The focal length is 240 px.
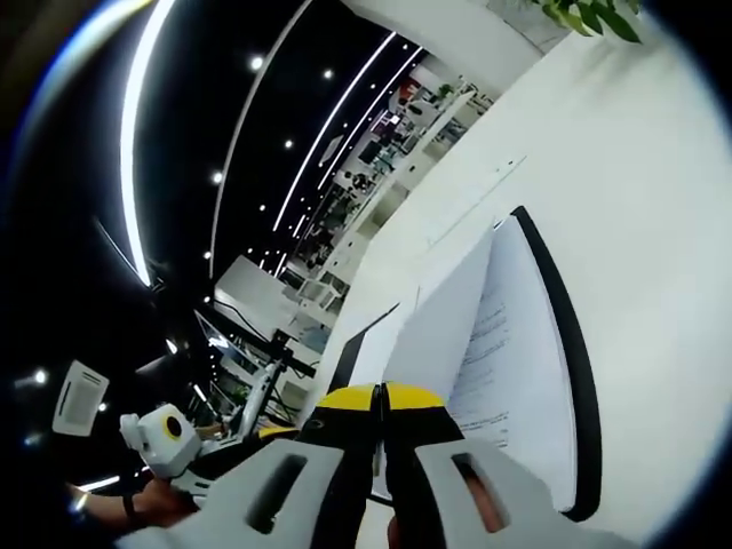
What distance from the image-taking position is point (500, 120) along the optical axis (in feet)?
1.653

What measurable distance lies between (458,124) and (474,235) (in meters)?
4.837

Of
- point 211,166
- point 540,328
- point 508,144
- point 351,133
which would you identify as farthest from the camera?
point 351,133

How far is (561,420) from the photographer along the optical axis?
9.1cm

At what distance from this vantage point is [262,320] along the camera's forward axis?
4.085m

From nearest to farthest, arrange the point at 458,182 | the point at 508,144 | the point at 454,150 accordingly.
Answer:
the point at 508,144, the point at 458,182, the point at 454,150

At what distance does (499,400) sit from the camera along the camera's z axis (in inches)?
5.59

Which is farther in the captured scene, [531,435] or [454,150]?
[454,150]

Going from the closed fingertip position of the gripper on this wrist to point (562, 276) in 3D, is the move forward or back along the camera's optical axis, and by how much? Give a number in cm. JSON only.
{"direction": "forward", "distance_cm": 3.3}

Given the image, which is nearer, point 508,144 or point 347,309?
point 508,144

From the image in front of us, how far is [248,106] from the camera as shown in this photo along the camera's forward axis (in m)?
1.936

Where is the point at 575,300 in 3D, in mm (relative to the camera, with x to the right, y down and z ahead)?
(150, 15, 135)

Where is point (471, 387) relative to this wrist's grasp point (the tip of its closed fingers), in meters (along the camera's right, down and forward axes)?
(0.075, 0.027, 0.049)

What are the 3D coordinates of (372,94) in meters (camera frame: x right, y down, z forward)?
(-0.084, -4.972, 5.092)

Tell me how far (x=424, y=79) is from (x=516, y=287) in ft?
24.412

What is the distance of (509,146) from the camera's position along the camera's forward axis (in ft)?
1.233

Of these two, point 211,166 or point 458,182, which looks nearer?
point 458,182

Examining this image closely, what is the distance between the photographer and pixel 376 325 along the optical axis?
1.530 feet

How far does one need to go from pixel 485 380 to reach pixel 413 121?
4619 millimetres

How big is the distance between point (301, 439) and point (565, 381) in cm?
14.8

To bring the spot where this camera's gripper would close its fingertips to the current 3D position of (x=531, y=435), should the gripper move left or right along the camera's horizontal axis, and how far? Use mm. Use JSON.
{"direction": "right", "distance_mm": 91}

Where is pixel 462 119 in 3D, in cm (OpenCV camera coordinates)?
(170.9, -314.3, 376.0)

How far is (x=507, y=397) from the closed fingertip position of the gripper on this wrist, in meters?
0.092

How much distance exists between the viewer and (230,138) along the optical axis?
2.193 metres

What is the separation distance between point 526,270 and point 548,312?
0.057 metres

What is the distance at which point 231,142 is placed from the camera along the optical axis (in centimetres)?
219.4

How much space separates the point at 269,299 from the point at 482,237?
4.572 meters
